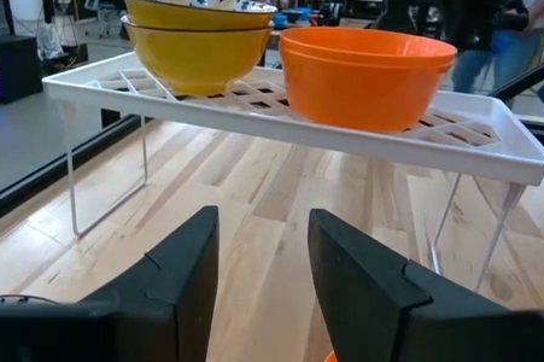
[request] If the image were rotated by two quarter turns, would the patterned bowl @ 162,10 sit on the right or left?
[reply] Right
[request] Suppose the picture is rotated 270 degrees clockwise. Is the patterned bowl @ 162,10 then in the top or bottom half?
[reply] Bottom
[request] If this photo were mirrored side-to-side, on which side of centre would the plain orange bowl @ 357,95 be: right or left?
[reply] Left
